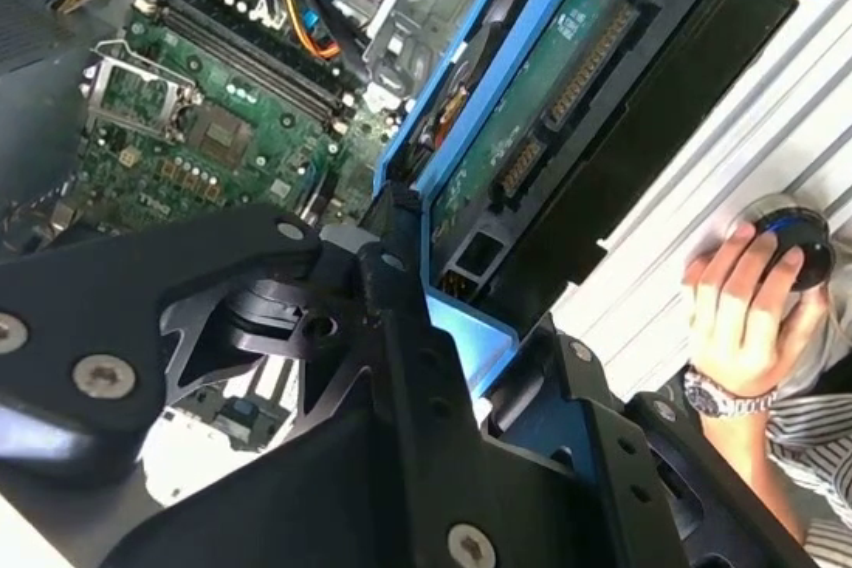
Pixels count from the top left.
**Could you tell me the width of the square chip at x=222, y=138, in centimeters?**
approx. 4.1 cm

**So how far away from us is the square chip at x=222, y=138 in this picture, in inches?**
approx. 18.2 in

